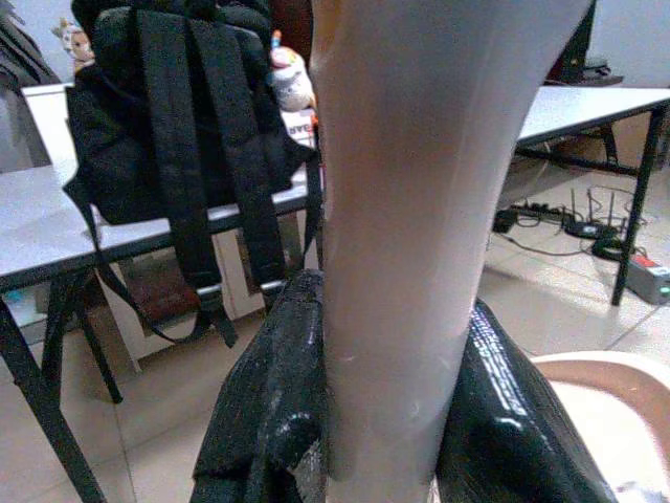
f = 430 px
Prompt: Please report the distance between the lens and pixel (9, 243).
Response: 52.2 centimeters or so.

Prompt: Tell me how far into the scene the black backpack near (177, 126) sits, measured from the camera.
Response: About 43.0 centimeters from the camera.

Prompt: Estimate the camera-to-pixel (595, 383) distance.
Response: Around 48.4 centimeters.

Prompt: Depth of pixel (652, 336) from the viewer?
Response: Estimated at 114.3 centimeters.

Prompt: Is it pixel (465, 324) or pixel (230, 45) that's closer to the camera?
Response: Pixel (465, 324) is nearer the lens.

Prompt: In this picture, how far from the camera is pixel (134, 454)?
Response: Maybe 96.1 centimeters.

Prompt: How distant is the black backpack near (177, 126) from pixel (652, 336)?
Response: Looks like 128.8 centimeters.

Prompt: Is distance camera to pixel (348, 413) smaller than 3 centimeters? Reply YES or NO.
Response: NO

